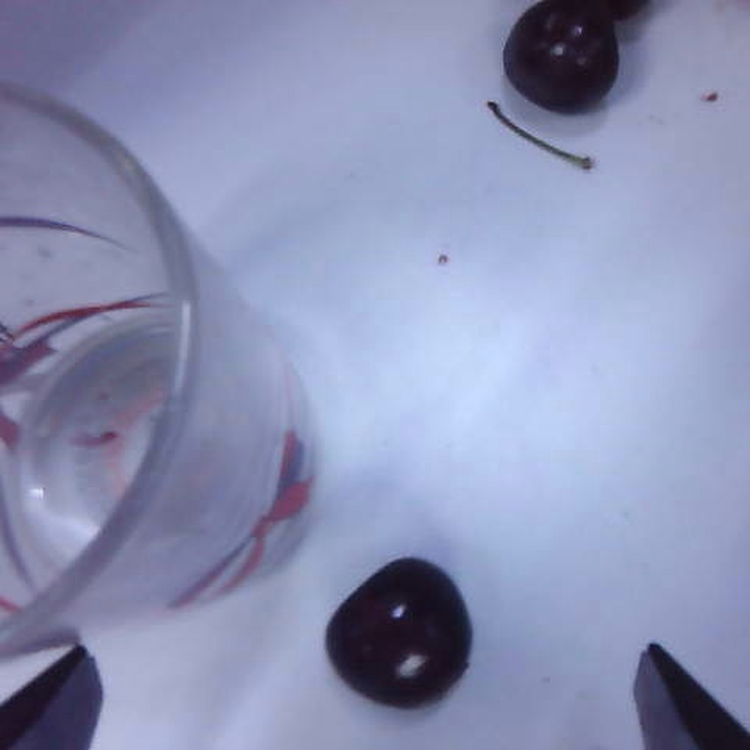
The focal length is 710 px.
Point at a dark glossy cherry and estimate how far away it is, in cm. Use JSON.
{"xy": [399, 633], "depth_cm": 14.1}
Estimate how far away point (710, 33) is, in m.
0.195
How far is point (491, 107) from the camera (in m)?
0.194
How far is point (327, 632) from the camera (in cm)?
14.7
